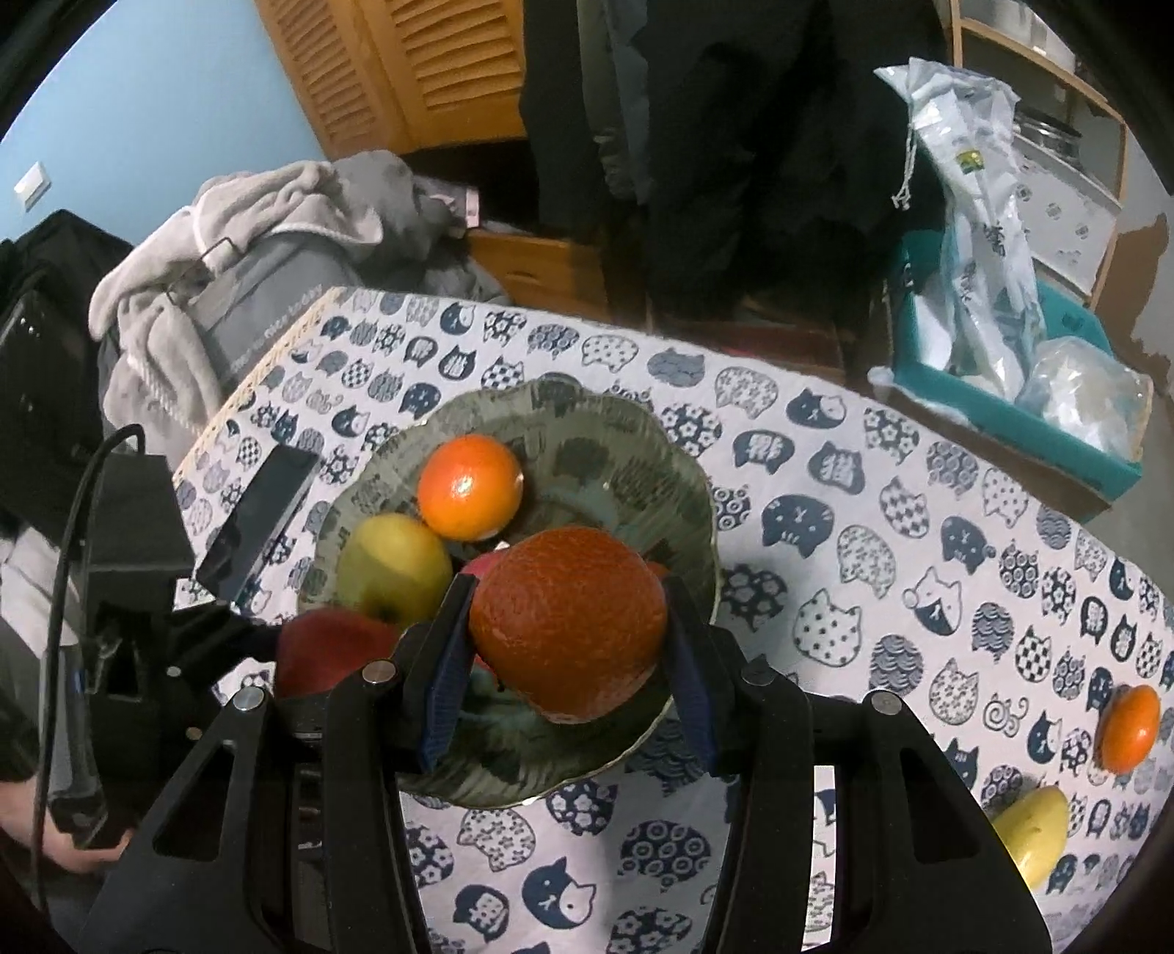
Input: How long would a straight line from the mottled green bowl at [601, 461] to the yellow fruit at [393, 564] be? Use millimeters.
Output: 146 millimeters
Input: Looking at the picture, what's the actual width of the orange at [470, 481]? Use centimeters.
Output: 6.1 centimeters
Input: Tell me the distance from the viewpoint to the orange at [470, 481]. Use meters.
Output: 0.251 meters
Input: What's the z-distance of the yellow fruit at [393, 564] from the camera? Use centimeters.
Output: 23.2 centimeters
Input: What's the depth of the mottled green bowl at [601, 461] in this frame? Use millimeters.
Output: 297 millimeters
